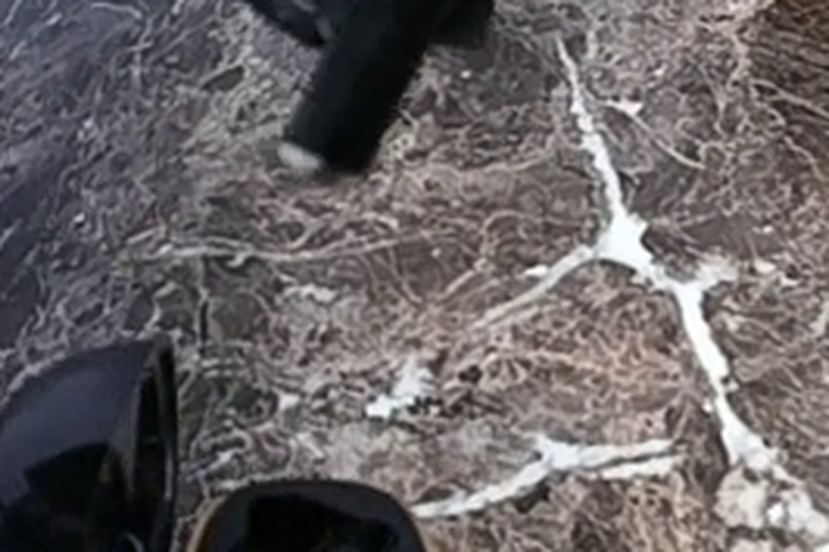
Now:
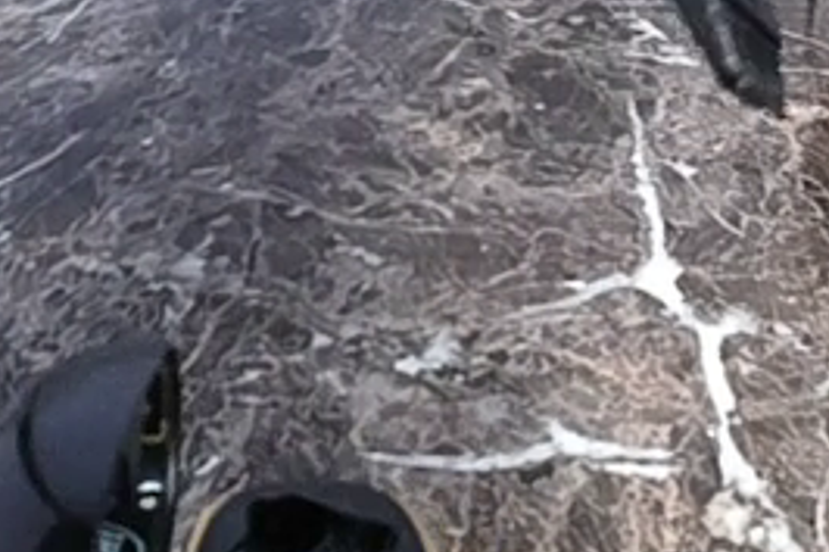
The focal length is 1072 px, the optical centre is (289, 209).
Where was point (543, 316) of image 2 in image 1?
[510, 316]
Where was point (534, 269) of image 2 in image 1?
[491, 264]
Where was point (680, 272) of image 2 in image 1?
[645, 228]
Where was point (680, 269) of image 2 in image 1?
[644, 225]
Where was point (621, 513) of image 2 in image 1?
[628, 522]
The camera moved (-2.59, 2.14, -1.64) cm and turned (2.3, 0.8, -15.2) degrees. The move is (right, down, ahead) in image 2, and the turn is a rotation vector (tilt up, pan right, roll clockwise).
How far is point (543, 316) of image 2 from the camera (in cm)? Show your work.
In image 1: (510, 316)
Lens distortion: small
Without the rotation = (510, 316) rotated by (-2.3, -0.8, 15.2) degrees = (454, 411)
Parallax in y = 411 - 316 = 95 px
Pixels from centre = 411 - 209 = 202 px
Depth = (focal length * move down - pixels from centre * move ahead) / parallax = (1072 * 2.14 - 202 * (-1.64)) / 95 = (2294.08 - (-331.28)) / 95 = 2625.36 / 95 = 27.6 cm
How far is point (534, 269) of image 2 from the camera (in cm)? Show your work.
In image 1: (491, 264)
Lens distortion: small
Without the rotation = (491, 264) rotated by (-2.3, -0.8, 15.2) degrees = (449, 356)
Parallax in y = 356 - 269 = 87 px
Pixels from centre = 356 - 209 = 147 px
Depth = (focal length * move down - pixels from centre * move ahead) / parallax = (1072 * 2.14 - 147 * (-1.64)) / 87 = (2294.08 - (-241.08)) / 87 = 2535.16 / 87 = 29.1 cm
